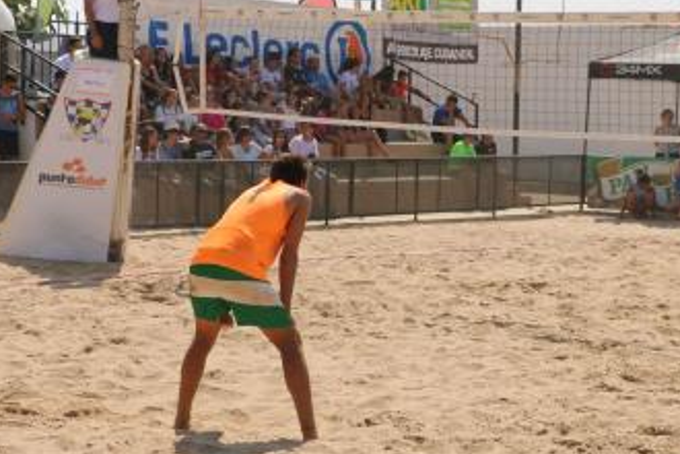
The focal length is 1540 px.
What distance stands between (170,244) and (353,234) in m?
2.31

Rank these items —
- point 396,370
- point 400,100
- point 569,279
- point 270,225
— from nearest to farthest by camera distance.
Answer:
point 270,225, point 396,370, point 569,279, point 400,100

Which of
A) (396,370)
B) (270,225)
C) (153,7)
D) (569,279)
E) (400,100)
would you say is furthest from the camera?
(400,100)

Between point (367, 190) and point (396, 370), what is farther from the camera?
point (367, 190)

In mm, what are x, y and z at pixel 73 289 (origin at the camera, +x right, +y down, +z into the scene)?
(-1752, 411, 10231)

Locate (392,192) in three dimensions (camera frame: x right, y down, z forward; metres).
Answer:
(0.56, -0.36, 16.44)

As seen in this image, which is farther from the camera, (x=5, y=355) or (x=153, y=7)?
(x=153, y=7)

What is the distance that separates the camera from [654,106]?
21.5 metres

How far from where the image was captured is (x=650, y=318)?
954cm

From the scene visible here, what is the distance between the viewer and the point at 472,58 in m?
21.7

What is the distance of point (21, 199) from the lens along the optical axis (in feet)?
38.7

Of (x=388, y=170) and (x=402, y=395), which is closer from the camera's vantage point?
(x=402, y=395)

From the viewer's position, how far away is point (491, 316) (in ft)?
31.4

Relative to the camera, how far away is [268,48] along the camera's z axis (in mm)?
19549

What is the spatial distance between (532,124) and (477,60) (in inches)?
55.7

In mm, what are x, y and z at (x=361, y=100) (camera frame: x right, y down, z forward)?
(261, -1529, 18565)

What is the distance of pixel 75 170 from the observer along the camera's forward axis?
11.8 m

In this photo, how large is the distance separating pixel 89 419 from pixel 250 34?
13.2 meters

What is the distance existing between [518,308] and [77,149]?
3782mm

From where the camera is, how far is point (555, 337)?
8.80 m

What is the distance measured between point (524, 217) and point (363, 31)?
173 inches

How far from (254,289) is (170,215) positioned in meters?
8.27

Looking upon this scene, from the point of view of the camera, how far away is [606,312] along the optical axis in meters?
9.78
